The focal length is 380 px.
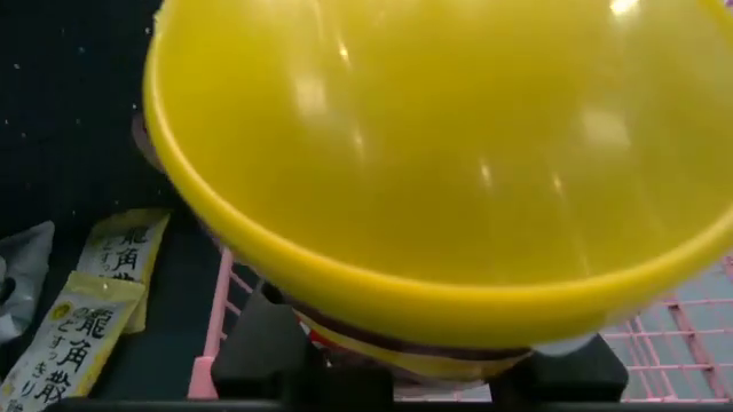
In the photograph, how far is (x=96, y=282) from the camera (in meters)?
0.513

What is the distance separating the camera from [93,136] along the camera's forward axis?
1.520ft

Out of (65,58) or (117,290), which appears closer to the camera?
(65,58)

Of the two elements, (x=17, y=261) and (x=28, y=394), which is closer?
(x=28, y=394)

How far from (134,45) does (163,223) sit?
0.269m

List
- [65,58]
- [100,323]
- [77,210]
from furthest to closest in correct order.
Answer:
[77,210] → [100,323] → [65,58]

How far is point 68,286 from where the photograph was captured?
1.702 ft

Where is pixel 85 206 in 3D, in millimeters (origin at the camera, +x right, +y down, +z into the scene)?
(-430, -2, 570)

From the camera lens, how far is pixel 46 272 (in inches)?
22.31

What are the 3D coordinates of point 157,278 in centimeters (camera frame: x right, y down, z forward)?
(-29.1, 9.8, 52.0)

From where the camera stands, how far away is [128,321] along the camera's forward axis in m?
0.479

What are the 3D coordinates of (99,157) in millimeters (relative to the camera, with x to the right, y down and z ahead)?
(-353, -67, 492)

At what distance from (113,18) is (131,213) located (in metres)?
0.321

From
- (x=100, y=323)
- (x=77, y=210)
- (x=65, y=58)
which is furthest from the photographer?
(x=77, y=210)

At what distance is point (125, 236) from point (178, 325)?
176mm

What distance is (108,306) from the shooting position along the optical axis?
0.487 metres

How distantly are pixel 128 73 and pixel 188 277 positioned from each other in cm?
26.4

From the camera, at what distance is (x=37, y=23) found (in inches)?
14.02

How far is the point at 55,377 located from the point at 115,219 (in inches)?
9.15

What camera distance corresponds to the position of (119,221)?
577mm

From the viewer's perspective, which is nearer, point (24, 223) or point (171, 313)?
point (171, 313)

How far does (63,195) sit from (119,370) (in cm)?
27.6

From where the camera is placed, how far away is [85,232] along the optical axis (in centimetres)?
59.5
